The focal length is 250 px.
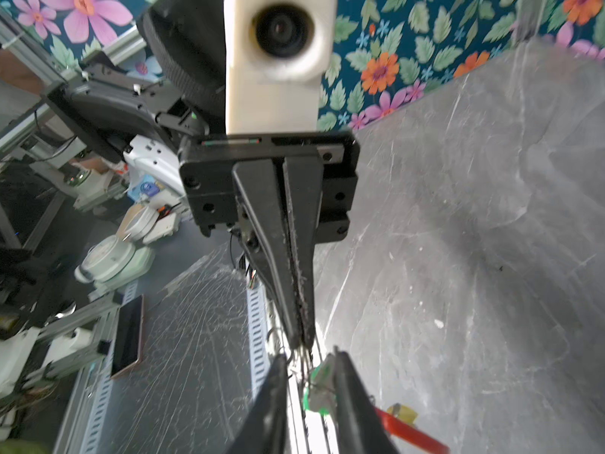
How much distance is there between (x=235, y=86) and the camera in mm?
123

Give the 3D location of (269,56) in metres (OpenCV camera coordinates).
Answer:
(-0.013, -0.063, 0.099)

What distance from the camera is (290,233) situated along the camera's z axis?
11.4 centimetres

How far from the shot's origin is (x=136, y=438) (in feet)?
1.579

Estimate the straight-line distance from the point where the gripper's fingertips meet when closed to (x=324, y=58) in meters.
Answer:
0.111

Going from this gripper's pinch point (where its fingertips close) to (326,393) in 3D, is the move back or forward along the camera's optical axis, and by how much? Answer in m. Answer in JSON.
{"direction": "back", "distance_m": 0.022}

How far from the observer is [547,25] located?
1.914 feet

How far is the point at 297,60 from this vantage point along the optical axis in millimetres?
100

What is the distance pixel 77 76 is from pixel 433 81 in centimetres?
78.1

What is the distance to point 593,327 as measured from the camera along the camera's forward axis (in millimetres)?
305

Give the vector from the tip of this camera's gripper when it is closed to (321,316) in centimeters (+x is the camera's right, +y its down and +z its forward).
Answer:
(3.5, 10.1, 36.3)

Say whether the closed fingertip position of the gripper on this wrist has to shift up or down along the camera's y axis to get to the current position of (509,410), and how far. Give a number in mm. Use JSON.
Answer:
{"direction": "down", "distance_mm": 157}

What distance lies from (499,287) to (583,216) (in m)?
0.165

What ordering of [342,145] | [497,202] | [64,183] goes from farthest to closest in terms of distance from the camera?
[64,183], [497,202], [342,145]

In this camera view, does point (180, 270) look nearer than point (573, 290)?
No

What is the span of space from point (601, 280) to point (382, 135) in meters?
0.462

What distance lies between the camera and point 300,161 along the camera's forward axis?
127 mm

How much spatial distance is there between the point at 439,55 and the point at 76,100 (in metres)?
0.776

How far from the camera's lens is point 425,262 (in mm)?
429

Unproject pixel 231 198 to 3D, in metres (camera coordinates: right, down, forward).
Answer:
(-0.039, -0.015, 0.145)

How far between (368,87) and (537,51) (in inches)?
15.42

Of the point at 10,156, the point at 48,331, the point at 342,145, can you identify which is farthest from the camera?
the point at 48,331

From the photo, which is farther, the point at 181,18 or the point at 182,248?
the point at 182,248

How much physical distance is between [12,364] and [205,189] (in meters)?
0.933

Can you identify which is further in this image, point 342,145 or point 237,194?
point 342,145

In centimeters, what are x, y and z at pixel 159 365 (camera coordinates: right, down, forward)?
(-29.2, 26.6, 54.2)

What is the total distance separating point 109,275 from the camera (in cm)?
68.1
